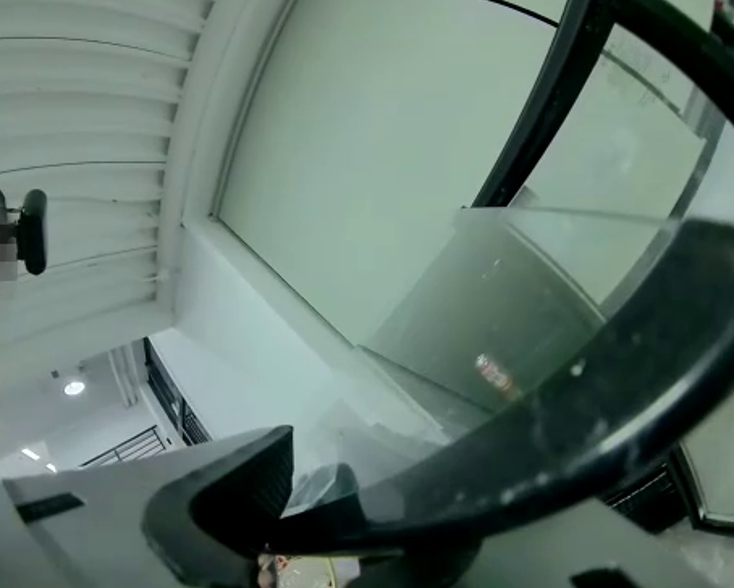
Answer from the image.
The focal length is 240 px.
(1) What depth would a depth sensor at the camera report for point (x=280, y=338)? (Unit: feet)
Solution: 4.0
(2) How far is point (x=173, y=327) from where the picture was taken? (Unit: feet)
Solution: 6.6
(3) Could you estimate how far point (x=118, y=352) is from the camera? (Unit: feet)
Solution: 11.1
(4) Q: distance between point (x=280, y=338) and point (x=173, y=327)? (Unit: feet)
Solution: 5.6
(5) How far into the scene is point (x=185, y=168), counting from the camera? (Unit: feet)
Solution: 4.1
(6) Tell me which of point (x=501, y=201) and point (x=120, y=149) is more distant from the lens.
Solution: point (x=120, y=149)
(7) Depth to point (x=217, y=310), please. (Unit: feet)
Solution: 4.9
